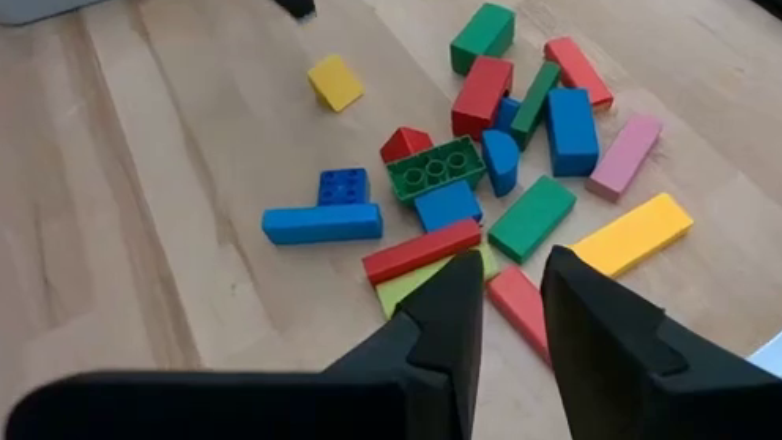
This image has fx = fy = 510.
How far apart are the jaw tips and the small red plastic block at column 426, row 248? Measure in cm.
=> roughly 21.7 centimeters
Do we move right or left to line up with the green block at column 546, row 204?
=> right
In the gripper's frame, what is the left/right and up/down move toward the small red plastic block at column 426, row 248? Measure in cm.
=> 3.8 centimeters left and 9.9 centimeters down
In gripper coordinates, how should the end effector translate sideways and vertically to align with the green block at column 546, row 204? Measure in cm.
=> 4.1 centimeters right and 8.4 centimeters down
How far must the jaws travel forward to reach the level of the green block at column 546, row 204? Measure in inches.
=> roughly 8.8 inches
